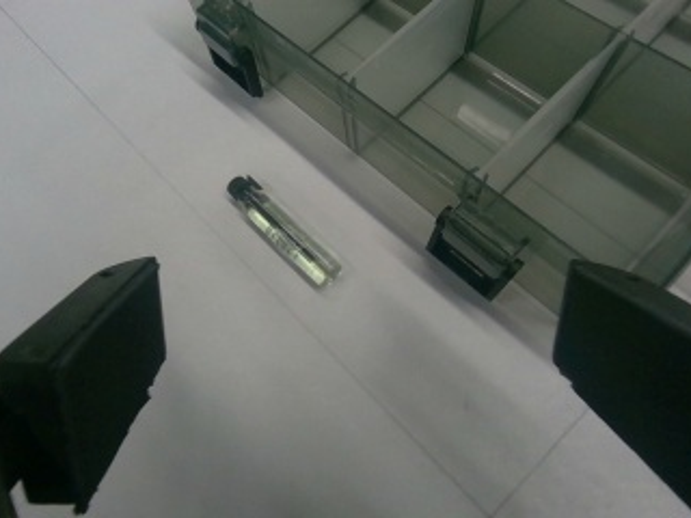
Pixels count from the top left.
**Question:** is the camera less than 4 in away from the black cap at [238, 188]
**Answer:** nope

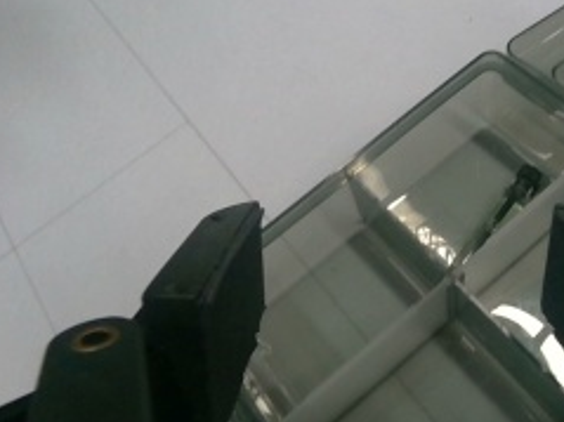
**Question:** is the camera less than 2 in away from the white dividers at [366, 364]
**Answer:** nope

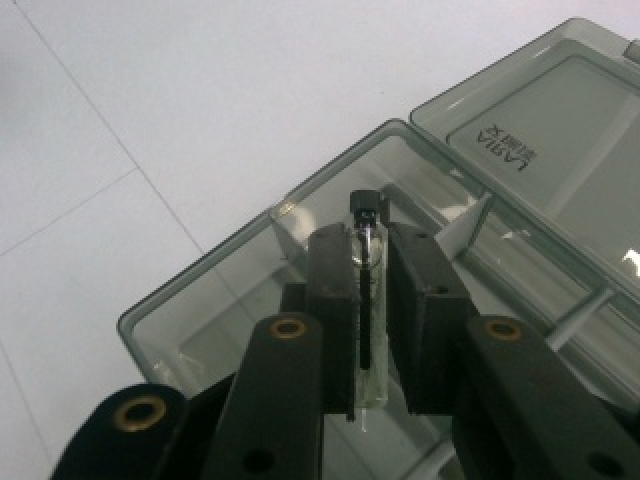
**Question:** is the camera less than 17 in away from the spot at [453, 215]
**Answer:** yep

